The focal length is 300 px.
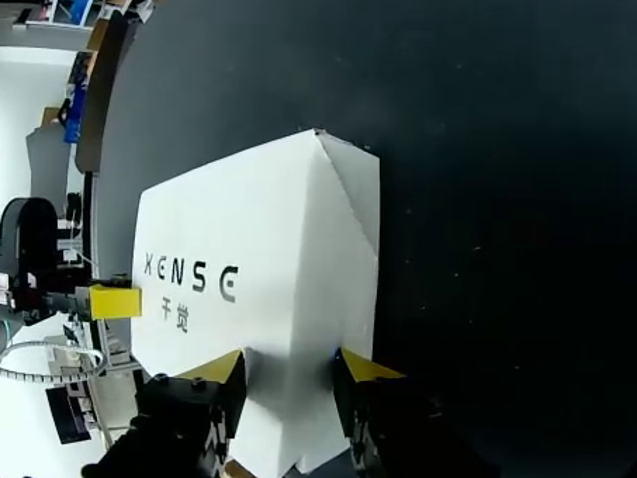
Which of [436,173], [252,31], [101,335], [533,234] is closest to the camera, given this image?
[533,234]

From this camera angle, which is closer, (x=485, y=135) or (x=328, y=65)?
(x=485, y=135)

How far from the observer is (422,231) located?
113mm

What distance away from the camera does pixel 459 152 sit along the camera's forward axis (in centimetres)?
10.3

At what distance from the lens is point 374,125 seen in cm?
12.6

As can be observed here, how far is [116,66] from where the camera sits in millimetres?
1443

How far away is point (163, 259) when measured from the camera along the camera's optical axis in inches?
6.46

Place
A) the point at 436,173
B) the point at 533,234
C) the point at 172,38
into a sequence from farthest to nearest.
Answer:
1. the point at 172,38
2. the point at 436,173
3. the point at 533,234

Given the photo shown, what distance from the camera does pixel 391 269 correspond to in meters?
0.121

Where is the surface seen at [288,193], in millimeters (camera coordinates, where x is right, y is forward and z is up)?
(-10, 105, 16)

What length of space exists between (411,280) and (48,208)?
31.7 centimetres

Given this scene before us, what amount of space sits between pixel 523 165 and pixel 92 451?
366.4cm

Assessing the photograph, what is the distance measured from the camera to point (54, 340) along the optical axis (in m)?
1.969

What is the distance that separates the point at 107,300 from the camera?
6.75 inches

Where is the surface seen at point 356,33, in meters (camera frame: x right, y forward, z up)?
(0.023, 0.130, 0.110)

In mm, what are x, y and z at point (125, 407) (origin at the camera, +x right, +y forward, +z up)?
(-2128, 2408, -1890)

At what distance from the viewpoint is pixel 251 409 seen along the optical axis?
10.3 cm

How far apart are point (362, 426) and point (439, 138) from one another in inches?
4.16

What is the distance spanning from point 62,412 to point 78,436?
0.288 meters

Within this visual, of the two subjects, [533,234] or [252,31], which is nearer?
[533,234]

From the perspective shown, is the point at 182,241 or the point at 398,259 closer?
the point at 398,259

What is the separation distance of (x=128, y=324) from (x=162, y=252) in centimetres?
32.7

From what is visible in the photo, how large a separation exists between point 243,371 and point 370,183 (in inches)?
3.55
